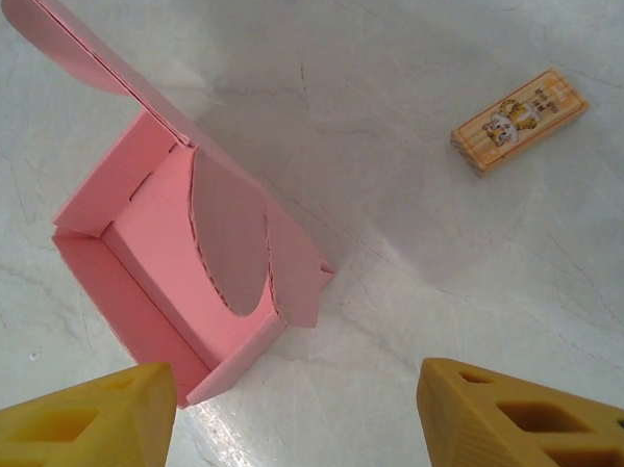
how much sideways and how much vertical for the gripper to target the small tan wooden block near <518, 120>
Options: right 4.7 inches and down 1.2 inches | right 4.7 inches and up 1.2 inches | left 4.7 inches and down 1.2 inches | left 4.7 inches and up 1.2 inches
Answer:
right 4.7 inches and up 1.2 inches
What distance along the pointing axis separates the jaws from the box near <158, 250>?
Options: 24.2 inches | 7.1 inches | 13.1 inches
Answer:
7.1 inches
For the next grasp on the box near <158, 250>, shift left or shift right?
Options: left | right
Answer:
left
If the end effector travels 10 inches straight along where it's pointed, does it stop short of the small tan wooden block near <518, 120>?
Options: Yes | No
Answer:
No
